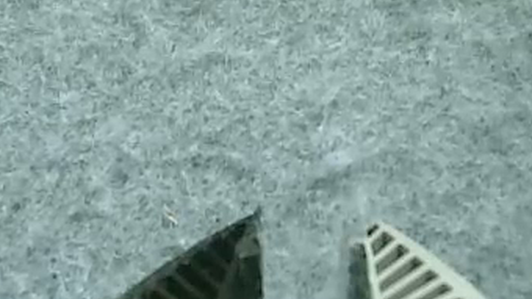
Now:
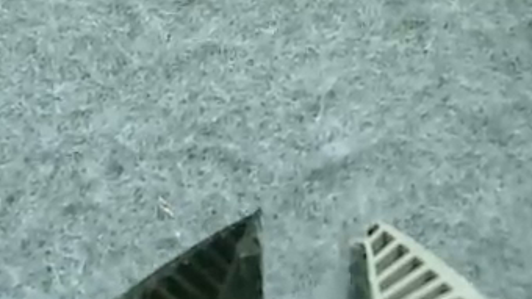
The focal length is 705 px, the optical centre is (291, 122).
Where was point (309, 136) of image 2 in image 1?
[312, 146]
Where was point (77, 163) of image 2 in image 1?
[82, 171]
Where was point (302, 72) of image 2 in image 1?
[305, 82]
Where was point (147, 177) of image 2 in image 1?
[152, 186]
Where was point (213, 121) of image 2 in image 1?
[217, 130]
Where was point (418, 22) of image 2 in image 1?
[420, 33]
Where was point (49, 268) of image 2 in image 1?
[54, 275]
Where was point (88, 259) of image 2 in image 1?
[93, 266]
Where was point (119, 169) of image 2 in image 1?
[124, 178]
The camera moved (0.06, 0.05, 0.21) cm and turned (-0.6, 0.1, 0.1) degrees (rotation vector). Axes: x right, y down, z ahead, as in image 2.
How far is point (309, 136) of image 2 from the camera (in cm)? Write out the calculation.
Same point in image 1: (312, 146)
Lens distortion: small
Corrected for the turn = (312, 146) rotated by (0.6, -0.1, -0.1) degrees = (311, 139)
Parallax in y = 139 - 136 = 3 px, too small to triangulate
Estimated depth ≈ 16.0 cm
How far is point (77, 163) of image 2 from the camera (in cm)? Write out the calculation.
Same point in image 1: (82, 171)
Lens distortion: small
Corrected for the turn = (82, 171) rotated by (0.6, -0.1, -0.1) degrees = (81, 164)
Parallax in x = 81 - 77 = 4 px, too small to triangulate
Estimated depth ≈ 16.8 cm
